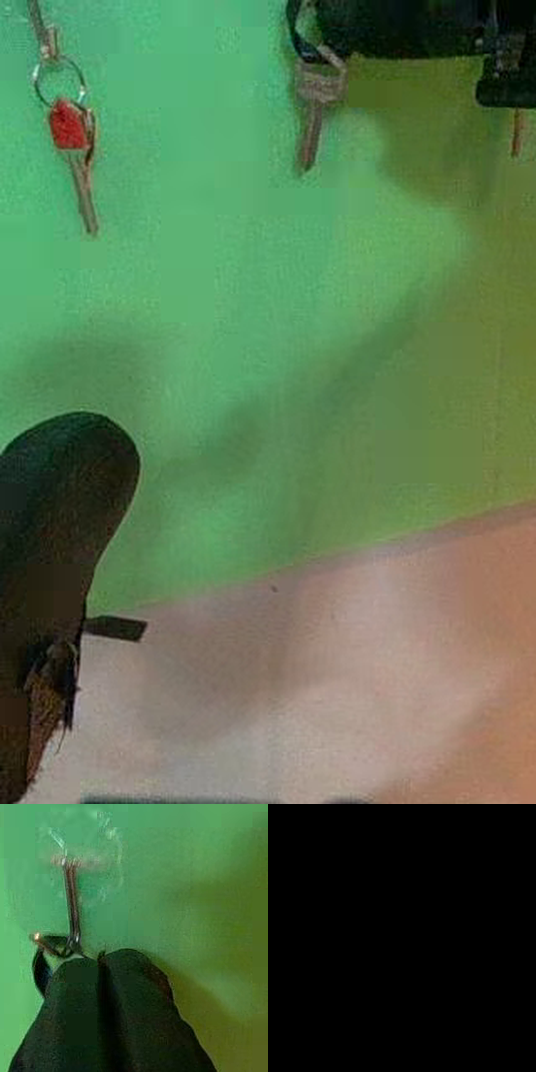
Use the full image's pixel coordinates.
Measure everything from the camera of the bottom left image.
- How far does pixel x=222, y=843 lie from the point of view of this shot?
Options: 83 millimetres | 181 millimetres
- 83 millimetres
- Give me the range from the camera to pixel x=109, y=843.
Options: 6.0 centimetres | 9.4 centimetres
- 9.4 centimetres
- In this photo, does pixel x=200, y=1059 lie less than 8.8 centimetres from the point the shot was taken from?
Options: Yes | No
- Yes
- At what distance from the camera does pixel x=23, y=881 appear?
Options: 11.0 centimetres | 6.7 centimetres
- 11.0 centimetres
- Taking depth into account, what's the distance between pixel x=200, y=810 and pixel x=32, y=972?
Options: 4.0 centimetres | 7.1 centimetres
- 7.1 centimetres
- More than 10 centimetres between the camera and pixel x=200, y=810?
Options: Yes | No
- No
